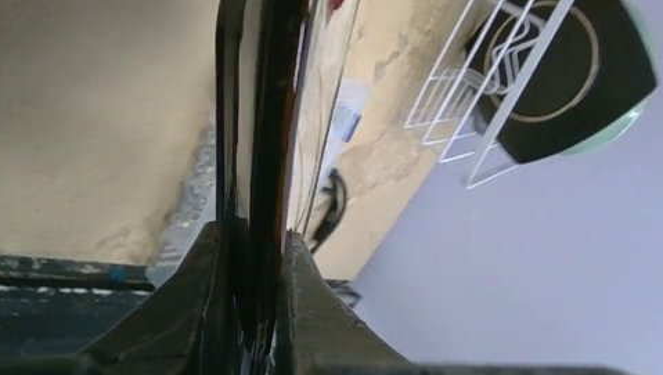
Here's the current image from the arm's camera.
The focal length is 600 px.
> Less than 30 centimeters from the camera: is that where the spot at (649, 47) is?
No
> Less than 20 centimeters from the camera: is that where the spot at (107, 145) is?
No
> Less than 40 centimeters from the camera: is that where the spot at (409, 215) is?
No
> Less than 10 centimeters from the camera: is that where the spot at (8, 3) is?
No
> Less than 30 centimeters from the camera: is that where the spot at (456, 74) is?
No
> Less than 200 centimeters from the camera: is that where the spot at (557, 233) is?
Yes
